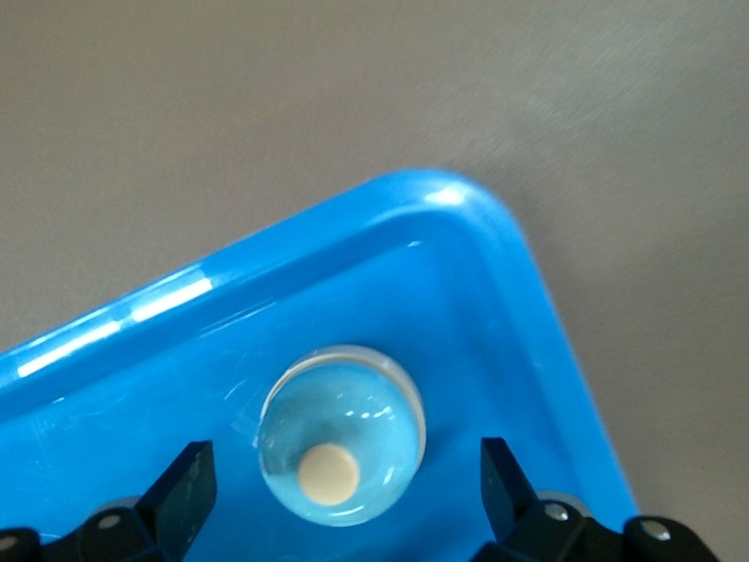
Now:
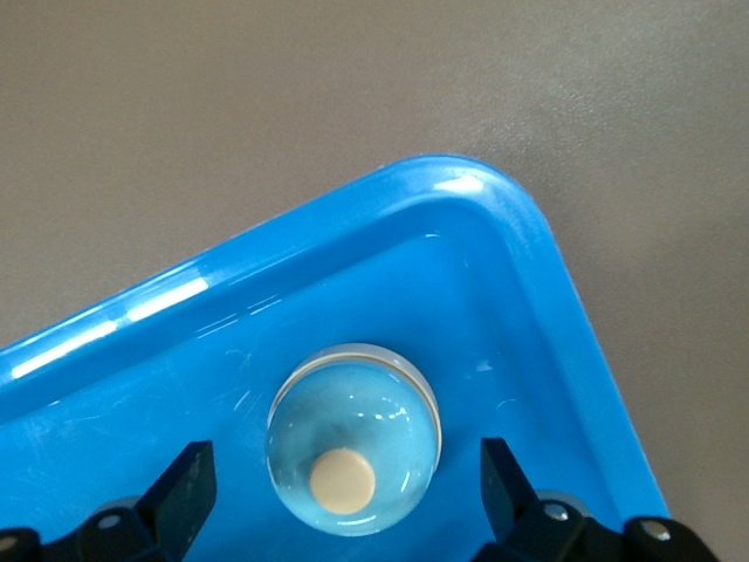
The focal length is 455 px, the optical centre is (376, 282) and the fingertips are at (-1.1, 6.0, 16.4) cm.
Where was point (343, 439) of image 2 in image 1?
[330, 435]
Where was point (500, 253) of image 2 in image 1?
[479, 261]
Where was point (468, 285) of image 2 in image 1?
[452, 290]
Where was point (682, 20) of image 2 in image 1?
[655, 41]
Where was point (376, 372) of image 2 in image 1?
[363, 373]
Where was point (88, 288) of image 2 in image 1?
[93, 291]
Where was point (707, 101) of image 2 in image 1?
[679, 117]
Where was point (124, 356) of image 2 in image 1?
[127, 355]
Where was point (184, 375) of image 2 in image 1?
[185, 373]
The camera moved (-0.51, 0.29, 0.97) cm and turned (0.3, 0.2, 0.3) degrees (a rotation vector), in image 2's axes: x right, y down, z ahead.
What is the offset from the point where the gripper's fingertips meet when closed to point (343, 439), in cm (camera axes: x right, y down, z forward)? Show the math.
Same point in image 1: (330, 435)
Lens distortion: small
Without the rotation = (330, 435) rotated by (-0.3, -0.2, -0.3) degrees = (329, 438)
Shift in x = 329 - 343 = -14 px
Pixels from centre = 329 - 376 = -47 px
Depth = (focal length * move right - pixels from centre * move ahead) / shift = (455 * (-0.51) - (-47) * 0.97) / (-14) = (-232.05 - (-45.59)) / (-14) = -186.46 / (-14) = 13.3 cm
Right of the camera = (x - centre x) * depth / focal length = (343 - 376) * 13.3 / 455 = -1.0 cm
Down from the camera = (y - centre y) * depth / focal length = (439 - 282) * 13.3 / 455 = 4.6 cm
Offset = (right, down, depth) - fingertips = (-1.0, 4.6, 13.3) - (-1.1, 6.0, 16.4) = (0.1, -1.4, -3.1) cm
Would the fingertips close on that exact spot? maybe
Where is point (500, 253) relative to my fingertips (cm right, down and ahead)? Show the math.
Same point in image 1: (479, 261)
Lens distortion: small
Without the rotation = (479, 261) rotated by (-0.3, -0.2, -0.3) degrees = (477, 263)
Shift in x = 477 - 500 = -23 px
Pixels from centre = 477 - 376 = 101 px
Depth = (focal length * move right - pixels from centre * move ahead) / shift = (455 * (-0.51) - 101 * 0.97) / (-23) = (-232.05 - 97.97) / (-23) = -330.02 / (-23) = 14.3 cm
Right of the camera = (x - centre x) * depth / focal length = (500 - 376) * 14.3 / 455 = 3.9 cm
Down from the camera = (y - centre y) * depth / focal length = (253 - 282) * 14.3 / 455 = -0.9 cm
Offset = (right, down, depth) - fingertips = (3.9, -0.9, 14.3) - (-1.1, 6.0, 16.4) = (5.0, -6.9, -2.1) cm
Would the fingertips close on that exact spot? no
